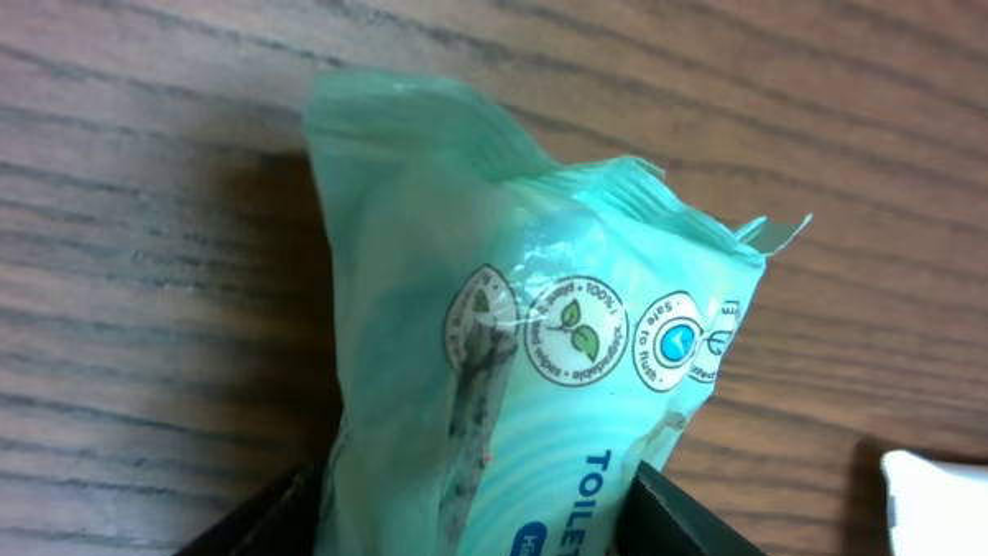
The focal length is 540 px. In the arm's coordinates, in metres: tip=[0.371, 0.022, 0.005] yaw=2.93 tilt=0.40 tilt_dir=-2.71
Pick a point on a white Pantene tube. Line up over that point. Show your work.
White Pantene tube: pixel (941, 492)
Where the gripper would land: (465, 489)
Gap right in the picture ≈ 0.132 m
Gap up in the picture ≈ -0.025 m
Picture right, in the arm's axes = (cos(yaw), sin(yaw)) = (cos(2.93), sin(2.93)) = (-0.978, 0.210)
Picture up, in the arm's axes = (-sin(yaw), cos(yaw)) = (-0.210, -0.978)
Move = gap right × picture right + gap up × picture up = 0.132 × (-0.978, 0.210) + (-0.025) × (-0.210, -0.978) = (-0.124, 0.052) m
Target = tip + move = (0.371, 0.022) + (-0.124, 0.052) = (0.247, 0.074) m
Distance to move = √((-0.124)² + 0.052²) = 0.134 m
Lined up before the move (within 0.02 m)? 0.134 ≥ 0.02, so no
